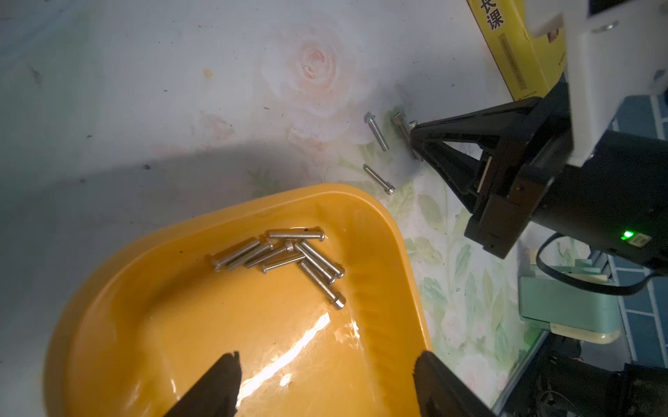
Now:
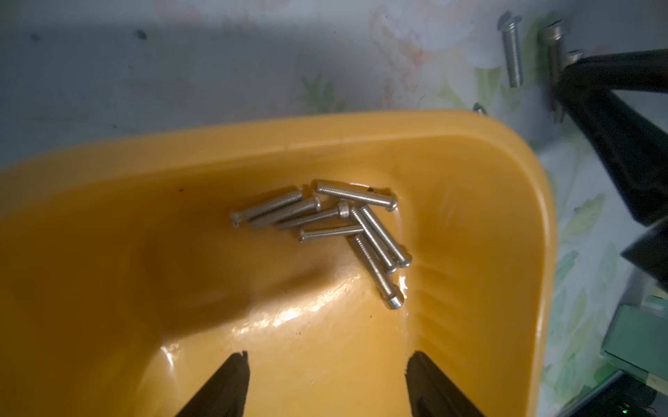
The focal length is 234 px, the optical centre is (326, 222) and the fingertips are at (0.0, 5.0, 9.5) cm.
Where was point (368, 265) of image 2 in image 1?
[314, 280]
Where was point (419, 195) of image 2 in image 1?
[336, 226]
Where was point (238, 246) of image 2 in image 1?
[220, 284]
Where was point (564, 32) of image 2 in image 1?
[403, 117]
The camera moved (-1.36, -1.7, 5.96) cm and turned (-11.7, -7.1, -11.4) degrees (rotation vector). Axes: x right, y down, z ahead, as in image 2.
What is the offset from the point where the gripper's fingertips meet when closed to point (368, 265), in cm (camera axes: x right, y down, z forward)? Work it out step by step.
In image 1: (314, 280)
Lens distortion: small
Corrected for the turn = (314, 280) rotated by (11.7, 7.1, 11.4) degrees = (337, 231)
Shift in y = 231 − 265 = -34 px
Pixels from centre = 231 − 222 = 9 px
Depth = (focal length × move down − pixels from centre × move ahead) ÷ shift = (234 × (-1.7) − 9 × 5.96) ÷ (-34) = (-397.8 − 53.64) ÷ (-34) = -451.44 ÷ (-34) = 13.3 cm
Right of the camera = (x − centre x) × depth ÷ focal length = (368 − 326) × 13.3 ÷ 234 = 2.4 cm
Down from the camera = (y − centre y) × depth ÷ focal length = (265 − 222) × 13.3 ÷ 234 = 2.4 cm
Offset = (right, down, depth) − fingertips = (2.4, 2.4, 13.3) − (0.0, 5.0, 9.5) = (2.4, -2.6, 3.8) cm
If I closed now, would that point be between the fingertips? no
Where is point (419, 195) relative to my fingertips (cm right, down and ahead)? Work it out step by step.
In image 1: (336, 226)
Lens distortion: small
Corrected for the turn = (336, 226) rotated by (11.7, 7.1, 11.4) degrees = (370, 183)
Shift in x = 370 − 419 = -49 px
Pixels from centre = 370 − 326 = 44 px
Depth = (focal length × move right − pixels from centre × move ahead) ÷ shift = (234 × (-1.36) − 44 × 5.96) ÷ (-49) = (-318.24 − 262.24) ÷ (-49) = -580.48 ÷ (-49) = 11.8 cm
Right of the camera = (x − centre x) × depth ÷ focal length = (419 − 326) × 11.8 ÷ 234 = 4.7 cm
Down from the camera = (y − centre y) × depth ÷ focal length = (195 − 222) × 11.8 ÷ 234 = -1.4 cm
Offset = (right, down, depth) − fingertips = (4.7, -1.4, 11.8) − (0.0, 5.0, 9.5) = (4.7, -6.4, 2.3) cm
If I closed now, would that point be between the fingertips? no
